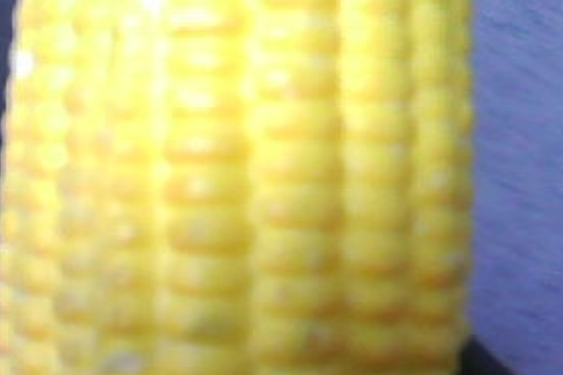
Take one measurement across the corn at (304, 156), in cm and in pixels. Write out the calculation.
Physical size ≈ 4.5 cm
Opposite edges: (5, 156), (468, 156)
Size in pixels = 468 - 5 = 463 px
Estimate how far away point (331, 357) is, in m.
0.088
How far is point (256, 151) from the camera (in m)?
0.088
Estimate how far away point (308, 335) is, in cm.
8.7
